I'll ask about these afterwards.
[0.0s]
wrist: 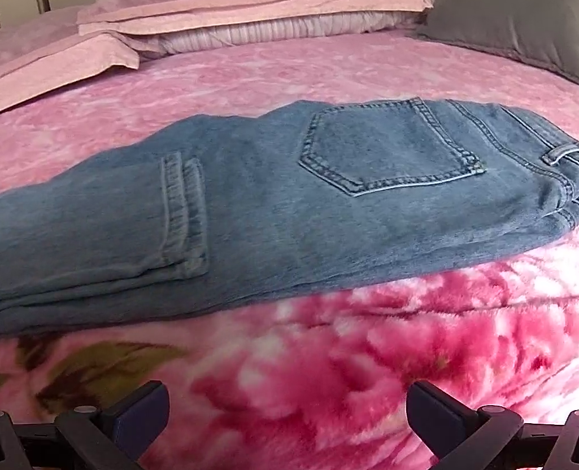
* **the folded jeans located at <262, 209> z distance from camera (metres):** 0.285
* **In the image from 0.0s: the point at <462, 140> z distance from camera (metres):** 0.317
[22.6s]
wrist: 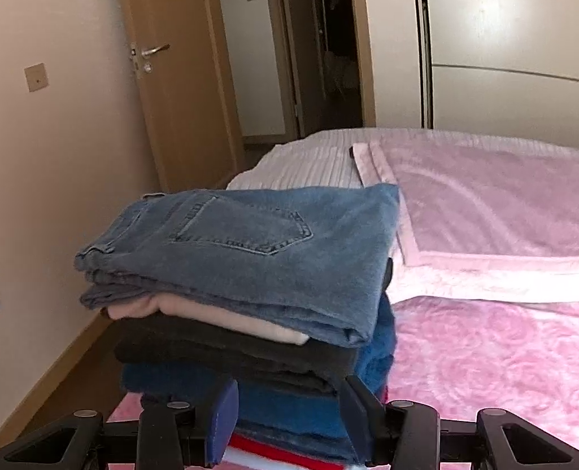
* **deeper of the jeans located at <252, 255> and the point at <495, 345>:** point at <495, 345>
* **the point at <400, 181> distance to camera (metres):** 0.755
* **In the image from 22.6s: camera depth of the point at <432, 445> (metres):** 0.071
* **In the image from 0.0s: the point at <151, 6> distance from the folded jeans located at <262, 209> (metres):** 0.701
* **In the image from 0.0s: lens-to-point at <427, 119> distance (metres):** 0.343
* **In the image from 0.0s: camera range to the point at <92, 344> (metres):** 0.209
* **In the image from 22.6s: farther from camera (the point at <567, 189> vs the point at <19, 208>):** point at <19, 208>
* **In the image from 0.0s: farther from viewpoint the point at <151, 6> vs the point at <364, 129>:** point at <151, 6>
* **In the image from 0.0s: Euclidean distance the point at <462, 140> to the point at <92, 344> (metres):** 0.303
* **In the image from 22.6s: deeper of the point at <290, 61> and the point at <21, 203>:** point at <290, 61>
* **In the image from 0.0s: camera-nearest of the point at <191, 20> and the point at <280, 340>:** point at <280, 340>
